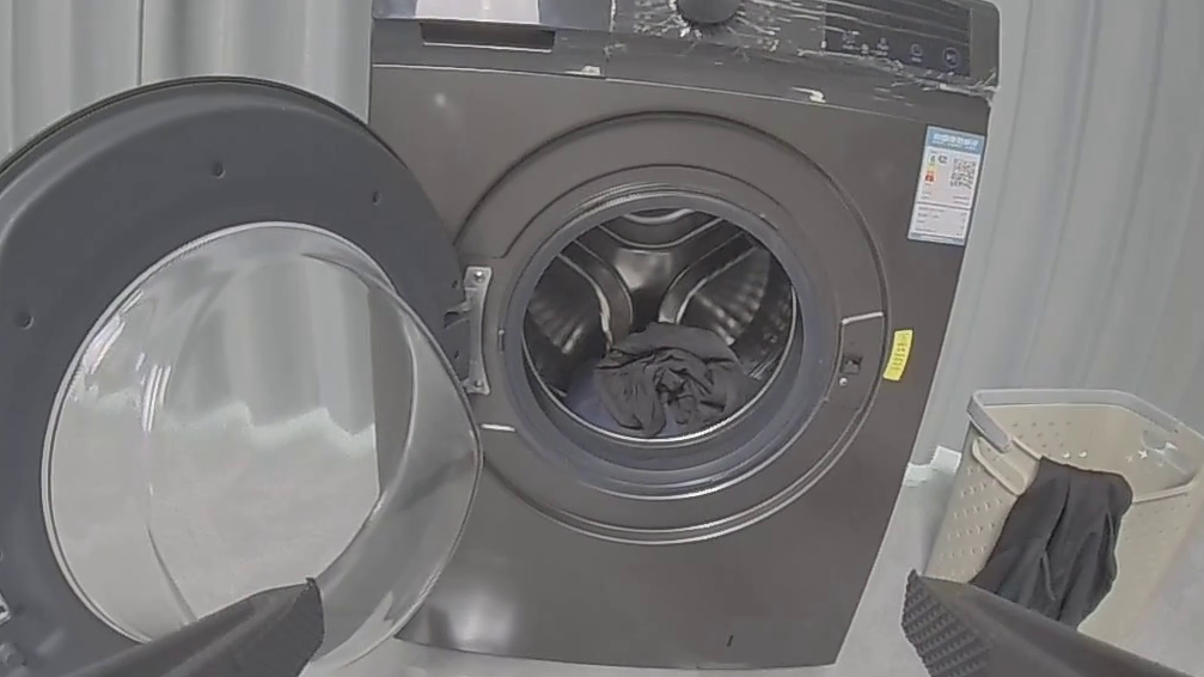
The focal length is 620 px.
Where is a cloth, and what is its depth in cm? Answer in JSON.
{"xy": [667, 383], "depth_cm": 75.5}
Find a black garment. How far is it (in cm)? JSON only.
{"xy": [1050, 561], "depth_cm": 61.0}
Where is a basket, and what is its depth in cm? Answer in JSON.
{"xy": [1122, 433], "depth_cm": 85.0}
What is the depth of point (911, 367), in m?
0.611
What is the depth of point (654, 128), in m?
0.557
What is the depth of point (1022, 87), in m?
1.058
